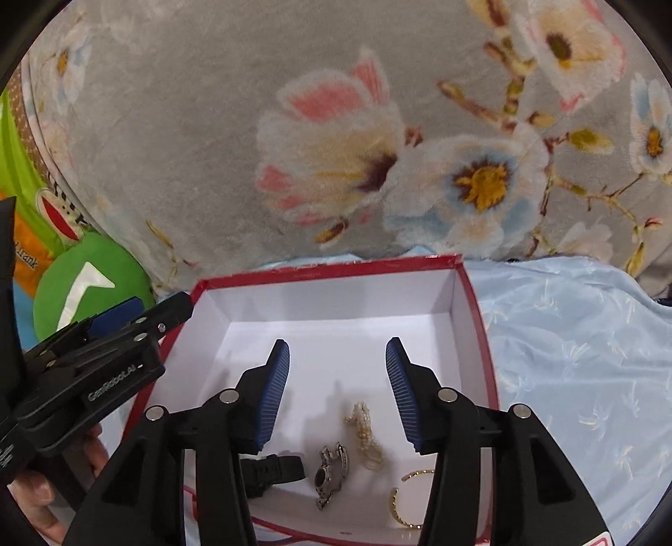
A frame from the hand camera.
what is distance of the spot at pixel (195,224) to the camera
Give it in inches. Roughly 14 in
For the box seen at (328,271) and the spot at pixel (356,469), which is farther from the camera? The box seen at (328,271)
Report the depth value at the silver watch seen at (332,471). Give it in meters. Roughly 0.19 m
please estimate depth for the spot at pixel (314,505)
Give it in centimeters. Roughly 18 cm
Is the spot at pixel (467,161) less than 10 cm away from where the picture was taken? No
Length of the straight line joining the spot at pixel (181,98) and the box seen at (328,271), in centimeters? Roughly 27 cm
